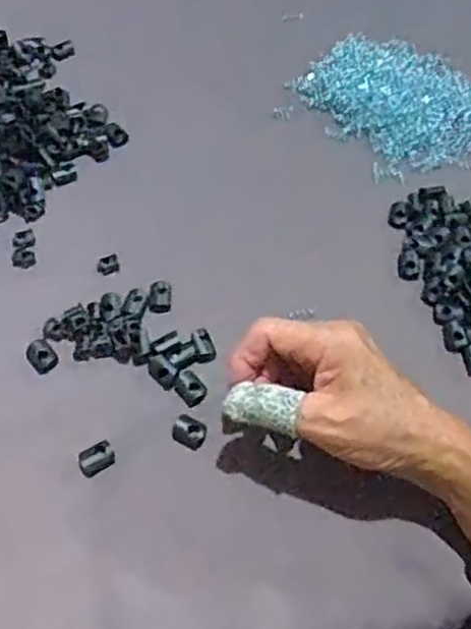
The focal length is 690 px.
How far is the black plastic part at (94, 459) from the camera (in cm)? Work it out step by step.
Opposite edges: (79, 469), (114, 450)
Real span: about 2.4 cm
Apparent span = sqrt((114 - 79)^2 + (469 - 450)^2) = 40 px
Distance from the camera = focal length * real span / apparent span = 690 * 2.4 / 40 = 41.4 cm
